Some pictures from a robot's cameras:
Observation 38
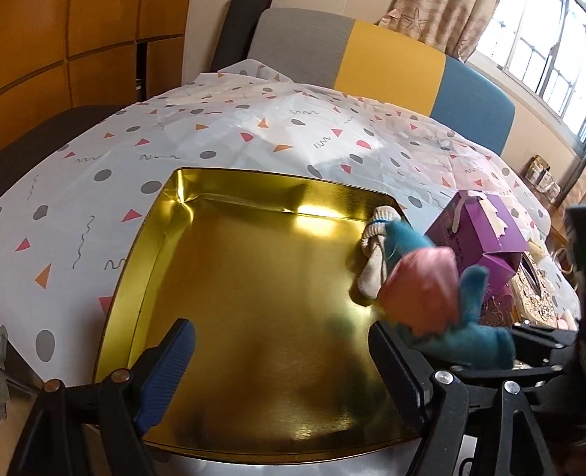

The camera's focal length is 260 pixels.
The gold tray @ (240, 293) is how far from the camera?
around 24.1 centimeters

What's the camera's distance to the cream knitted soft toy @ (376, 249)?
around 27.7 centimeters

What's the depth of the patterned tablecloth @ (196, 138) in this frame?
around 42.6 centimeters

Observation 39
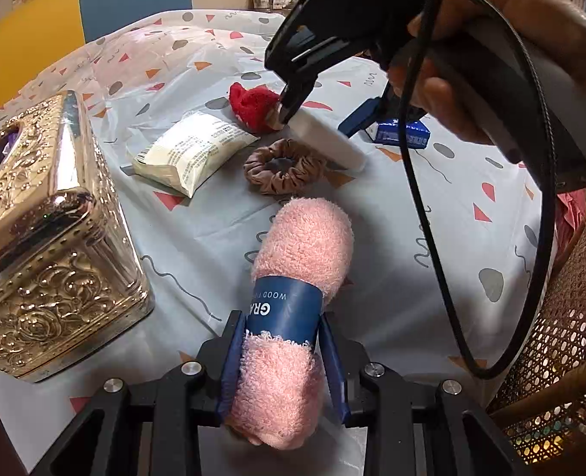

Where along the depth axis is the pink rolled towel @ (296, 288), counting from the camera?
around 11.0 centimeters

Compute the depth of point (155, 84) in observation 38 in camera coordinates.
around 102.2 centimeters

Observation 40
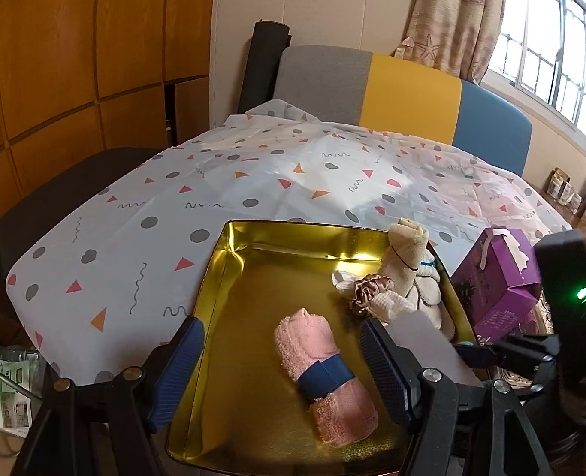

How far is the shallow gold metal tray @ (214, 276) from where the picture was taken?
around 28.2 centimeters

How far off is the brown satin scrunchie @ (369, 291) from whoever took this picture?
around 25.7 centimeters

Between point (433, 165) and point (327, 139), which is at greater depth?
point (433, 165)

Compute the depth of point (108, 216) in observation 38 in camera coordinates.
around 27.5 centimeters

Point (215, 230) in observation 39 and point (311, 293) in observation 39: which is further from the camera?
point (215, 230) in observation 39

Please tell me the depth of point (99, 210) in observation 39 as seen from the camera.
around 8.2 centimeters

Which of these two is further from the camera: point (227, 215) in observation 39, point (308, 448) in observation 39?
point (227, 215) in observation 39

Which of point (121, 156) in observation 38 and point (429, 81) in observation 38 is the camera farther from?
point (429, 81) in observation 38

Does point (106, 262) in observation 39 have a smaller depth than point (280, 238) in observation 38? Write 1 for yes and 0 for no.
1

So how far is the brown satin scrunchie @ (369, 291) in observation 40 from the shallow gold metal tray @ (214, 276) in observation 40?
around 16.7 centimeters

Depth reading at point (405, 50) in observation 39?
around 9.4 centimeters

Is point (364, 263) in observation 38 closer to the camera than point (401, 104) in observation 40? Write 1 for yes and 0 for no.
1

